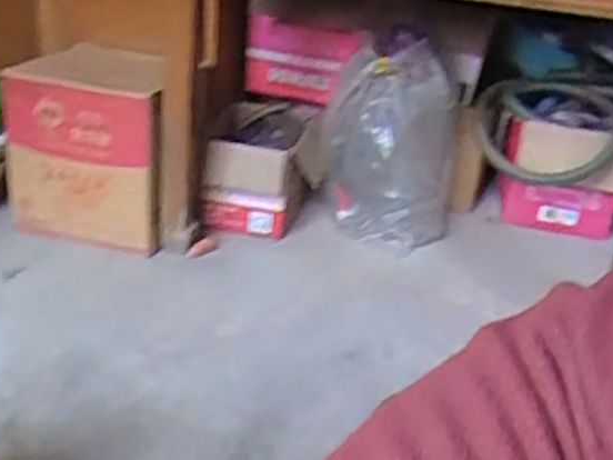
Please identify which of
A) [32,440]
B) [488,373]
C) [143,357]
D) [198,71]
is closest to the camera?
[488,373]

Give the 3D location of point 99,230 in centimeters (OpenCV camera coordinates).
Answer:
(-40.8, 0.1, 159.9)

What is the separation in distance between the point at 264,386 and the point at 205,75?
29.41 inches

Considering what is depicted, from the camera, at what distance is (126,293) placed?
1.49 metres

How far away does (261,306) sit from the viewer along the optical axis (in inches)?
57.63

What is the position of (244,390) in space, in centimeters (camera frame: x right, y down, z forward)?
(-9.4, 24.5, 123.5)

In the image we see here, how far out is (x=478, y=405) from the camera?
0.36 meters

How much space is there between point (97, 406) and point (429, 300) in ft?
2.14

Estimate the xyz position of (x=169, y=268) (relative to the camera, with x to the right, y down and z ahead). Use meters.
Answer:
(-0.270, 0.075, 1.595)

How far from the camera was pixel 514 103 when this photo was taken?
1826 millimetres

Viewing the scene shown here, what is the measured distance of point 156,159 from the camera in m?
1.58

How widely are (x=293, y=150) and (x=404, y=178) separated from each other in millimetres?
242

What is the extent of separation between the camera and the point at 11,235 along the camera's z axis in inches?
61.83

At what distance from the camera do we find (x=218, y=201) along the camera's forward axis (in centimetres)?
168.6

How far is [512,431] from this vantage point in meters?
0.35

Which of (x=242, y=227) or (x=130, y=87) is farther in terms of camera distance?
(x=242, y=227)

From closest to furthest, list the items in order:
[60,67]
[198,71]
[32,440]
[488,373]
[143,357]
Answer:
1. [488,373]
2. [32,440]
3. [143,357]
4. [60,67]
5. [198,71]

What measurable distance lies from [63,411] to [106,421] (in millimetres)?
74

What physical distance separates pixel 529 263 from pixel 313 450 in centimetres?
73.0

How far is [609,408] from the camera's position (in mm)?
336

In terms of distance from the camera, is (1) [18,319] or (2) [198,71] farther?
(2) [198,71]

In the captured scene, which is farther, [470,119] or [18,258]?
[470,119]

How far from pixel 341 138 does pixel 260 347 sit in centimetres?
55.3
